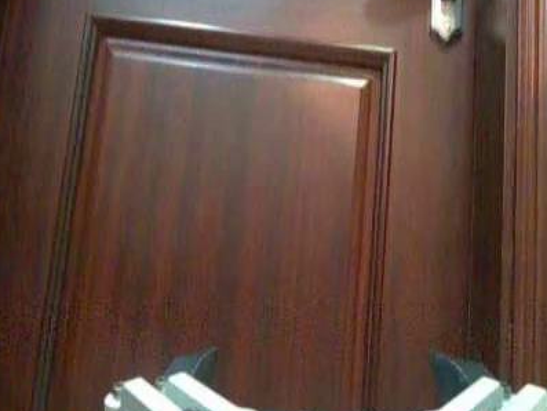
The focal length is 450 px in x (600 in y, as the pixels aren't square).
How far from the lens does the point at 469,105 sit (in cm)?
59.7

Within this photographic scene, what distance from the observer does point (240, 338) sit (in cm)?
57.8

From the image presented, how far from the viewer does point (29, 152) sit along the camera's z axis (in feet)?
2.033

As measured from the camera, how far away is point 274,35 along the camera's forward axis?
0.628 meters

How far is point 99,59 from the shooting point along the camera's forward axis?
2.091ft

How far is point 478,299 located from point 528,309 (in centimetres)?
7.9

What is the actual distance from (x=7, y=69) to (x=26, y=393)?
32.6 cm

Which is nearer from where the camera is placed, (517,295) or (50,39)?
(517,295)

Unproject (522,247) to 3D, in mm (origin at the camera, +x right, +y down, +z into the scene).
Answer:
(272, 34, 468)

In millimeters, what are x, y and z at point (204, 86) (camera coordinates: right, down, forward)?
(-94, -124, 626)

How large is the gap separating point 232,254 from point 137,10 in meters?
0.293

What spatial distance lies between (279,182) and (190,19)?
0.704 feet

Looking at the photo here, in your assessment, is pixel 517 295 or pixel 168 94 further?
pixel 168 94

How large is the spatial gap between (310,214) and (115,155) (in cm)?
27.1

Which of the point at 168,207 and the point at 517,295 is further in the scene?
the point at 168,207

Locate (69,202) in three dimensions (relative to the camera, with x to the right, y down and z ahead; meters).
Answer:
(-0.269, -0.003, 0.611)

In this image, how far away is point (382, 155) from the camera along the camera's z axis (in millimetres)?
598

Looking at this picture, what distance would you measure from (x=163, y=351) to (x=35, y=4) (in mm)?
406

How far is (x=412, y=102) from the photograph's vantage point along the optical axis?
60.5cm

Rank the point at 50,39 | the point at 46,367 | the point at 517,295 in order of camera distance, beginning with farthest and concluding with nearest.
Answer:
the point at 50,39
the point at 46,367
the point at 517,295

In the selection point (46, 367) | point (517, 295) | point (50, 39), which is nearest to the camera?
point (517, 295)

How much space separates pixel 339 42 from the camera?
24.50 inches

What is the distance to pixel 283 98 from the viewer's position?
618 millimetres
